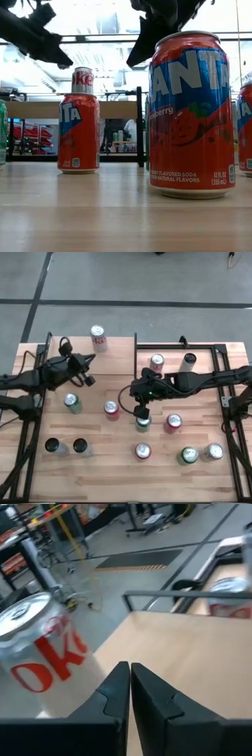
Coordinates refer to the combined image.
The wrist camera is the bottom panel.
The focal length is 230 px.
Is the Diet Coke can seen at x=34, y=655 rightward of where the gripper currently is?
no
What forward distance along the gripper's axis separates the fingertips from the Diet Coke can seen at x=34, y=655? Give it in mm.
42 millimetres
